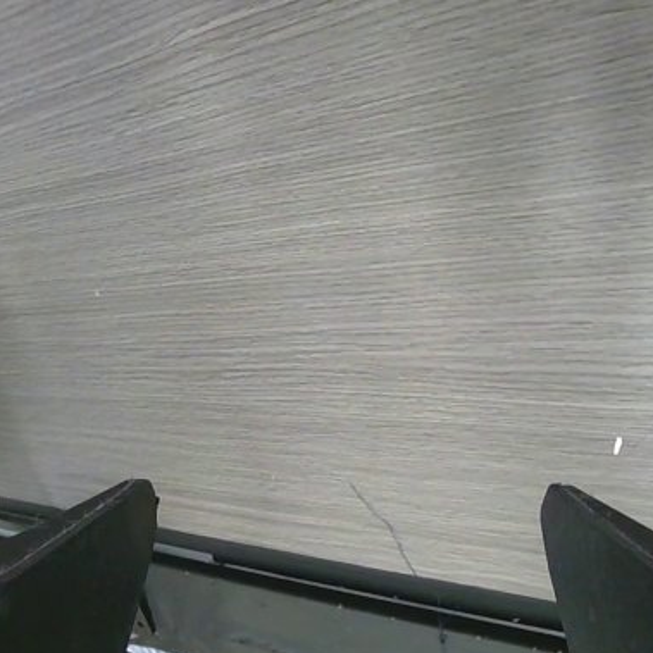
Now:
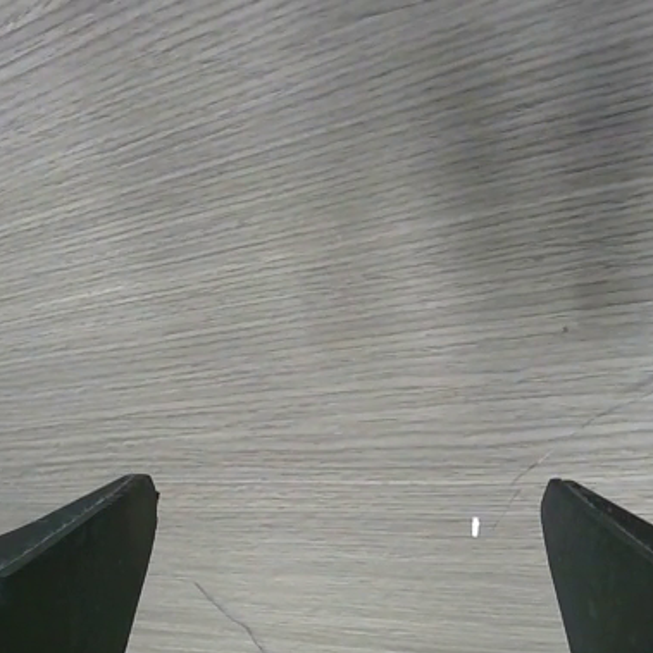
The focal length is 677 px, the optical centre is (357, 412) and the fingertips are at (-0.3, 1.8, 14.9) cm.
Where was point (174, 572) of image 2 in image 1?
[332, 472]
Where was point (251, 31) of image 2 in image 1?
[495, 20]
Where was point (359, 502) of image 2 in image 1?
[516, 418]
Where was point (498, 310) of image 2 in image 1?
out of view
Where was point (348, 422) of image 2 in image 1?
[521, 349]
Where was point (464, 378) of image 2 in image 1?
[632, 317]
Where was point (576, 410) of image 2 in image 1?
out of view
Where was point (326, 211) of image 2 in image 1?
[540, 169]
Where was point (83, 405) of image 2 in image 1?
[280, 320]
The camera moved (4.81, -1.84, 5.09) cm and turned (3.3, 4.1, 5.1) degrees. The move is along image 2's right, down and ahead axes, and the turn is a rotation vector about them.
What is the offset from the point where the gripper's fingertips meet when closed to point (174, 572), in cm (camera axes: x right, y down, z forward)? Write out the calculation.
In image 1: (332, 472)
Lens distortion: small
Corrected for the turn = (332, 472) rotated by (-3.3, -4.1, -5.1) degrees = (290, 516)
Shift in x = 290 - 174 = 116 px
Pixels from centre = 290 - 357 = -67 px
Depth = (focal length * move right - pixels from centre * move ahead) / shift = (677 * 4.81 - (-67) * 5.09) / 116 = (3256.37 - (-341.03)) / 116 = 3597.4 / 116 = 31.0 cm
Right of the camera = (x - centre x) * depth / focal length = (174 - 357) * 31.0 / 677 = -8.4 cm
Down from the camera = (y - centre y) * depth / focal length = (572 - 412) * 31.0 / 677 = 7.3 cm
Offset = (right, down, depth) - fingertips = (-8.4, 7.3, 31.0) - (-0.3, 1.8, 14.9) = (-8.1, 5.5, 16.1) cm
Would the fingertips close on that exact spot? no
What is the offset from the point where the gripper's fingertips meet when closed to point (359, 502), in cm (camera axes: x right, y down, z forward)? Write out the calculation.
In image 1: (516, 418)
Lens distortion: small
Corrected for the turn = (516, 418) rotated by (-3.3, -4.1, -5.1) degrees = (468, 445)
Shift in x = 468 - 359 = 109 px
Pixels from centre = 468 - 357 = 111 px
Depth = (focal length * move right - pixels from centre * move ahead) / shift = (677 * 4.81 - 111 * 5.09) / 109 = (3256.37 - 564.99) / 109 = 2691.38 / 109 = 24.7 cm
Right of the camera = (x - centre x) * depth / focal length = (359 - 357) * 24.7 / 677 = 0.1 cm
Down from the camera = (y - centre y) * depth / focal length = (502 - 412) * 24.7 / 677 = 3.3 cm
Offset = (right, down, depth) - fingertips = (0.1, 3.3, 24.7) - (-0.3, 1.8, 14.9) = (0.4, 1.5, 9.8) cm
Would the fingertips close on that exact spot? no
